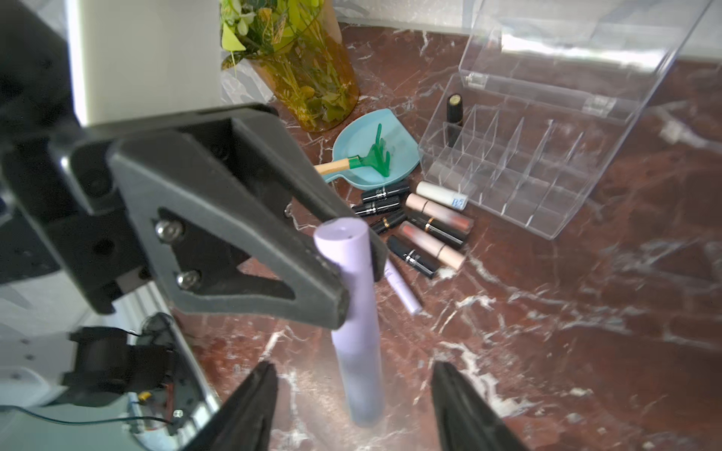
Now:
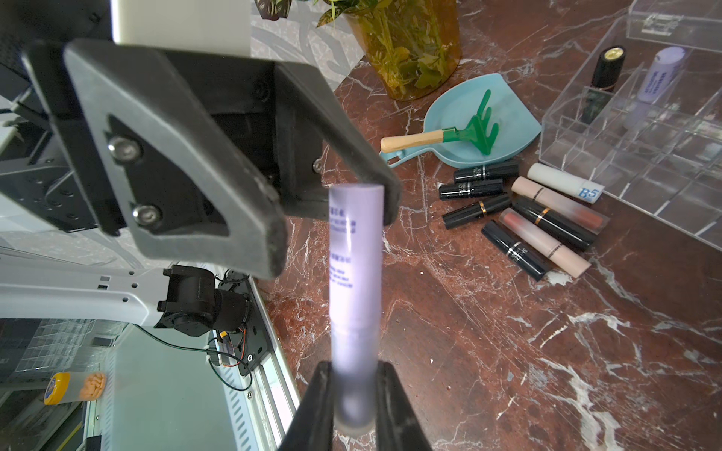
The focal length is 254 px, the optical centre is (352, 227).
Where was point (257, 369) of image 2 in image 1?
[188, 423]
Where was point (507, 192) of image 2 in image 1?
[402, 207]
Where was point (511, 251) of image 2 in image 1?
[409, 258]
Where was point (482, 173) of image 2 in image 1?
[382, 193]
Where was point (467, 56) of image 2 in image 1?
[364, 94]
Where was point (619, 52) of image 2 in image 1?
[458, 98]
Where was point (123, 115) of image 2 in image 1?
moved
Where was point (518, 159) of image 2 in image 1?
[409, 179]
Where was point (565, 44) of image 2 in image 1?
[433, 85]
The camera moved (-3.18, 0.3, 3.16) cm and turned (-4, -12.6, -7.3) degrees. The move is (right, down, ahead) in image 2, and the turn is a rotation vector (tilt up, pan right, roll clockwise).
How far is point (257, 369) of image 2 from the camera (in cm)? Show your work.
Match in image 1: (188, 423)
Lens distortion: small, but non-square pixels can throw off triangulation
Depth by eye ≈ 42.0 cm
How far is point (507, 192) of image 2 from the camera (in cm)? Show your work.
Match in image 1: (402, 207)
Lens distortion: small
With the camera's turn undone = (402, 207) rotated by (4, 12.6, 7.3) degrees = (468, 198)
Disparity in x = 468 − 507 = -39 px
Pixels from centre = 468 − 352 = 116 px
Depth = (focal length × move right − pixels from centre × move ahead) / disparity = (254 × (-3.18) − 116 × 3.16) / (-39) = (-807.72 − 366.56) / (-39) = -1174.28 / (-39) = 30.1 cm
